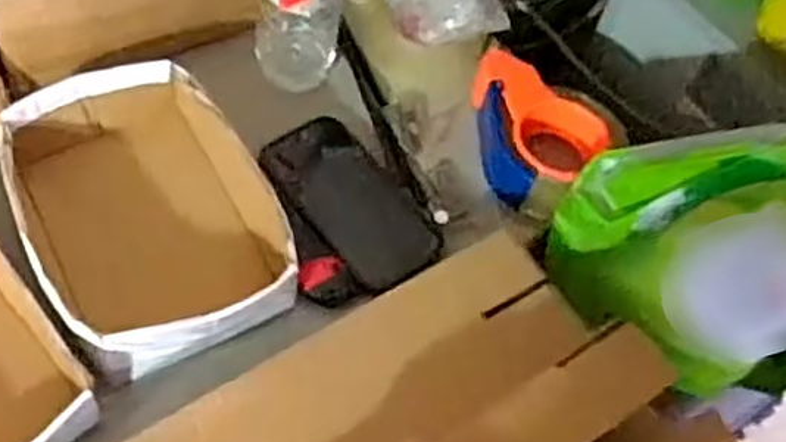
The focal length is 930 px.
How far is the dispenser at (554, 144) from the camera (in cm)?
79.3
